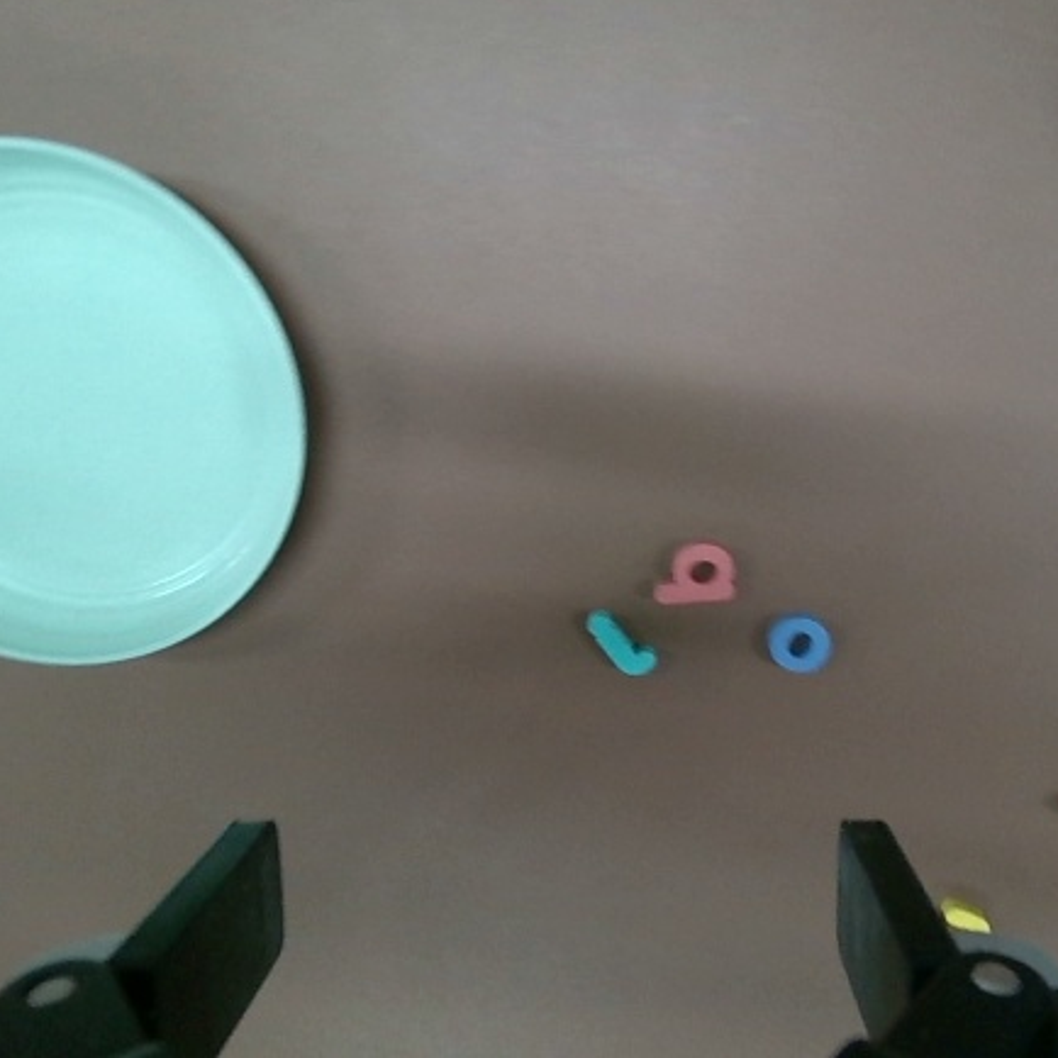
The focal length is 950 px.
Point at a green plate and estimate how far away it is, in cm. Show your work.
Pixel: (69, 410)
Edge pixels: (69, 147), (69, 661)
Apparent size = 661 - 147 = 514 px
Real size: about 19.6 cm
Depth = focal length * real size / apparent size = 950 * 19.6 / 514 = 36.2 cm
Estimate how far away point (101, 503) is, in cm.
37.7
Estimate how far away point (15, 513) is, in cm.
37.6
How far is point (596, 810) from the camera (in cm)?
42.1
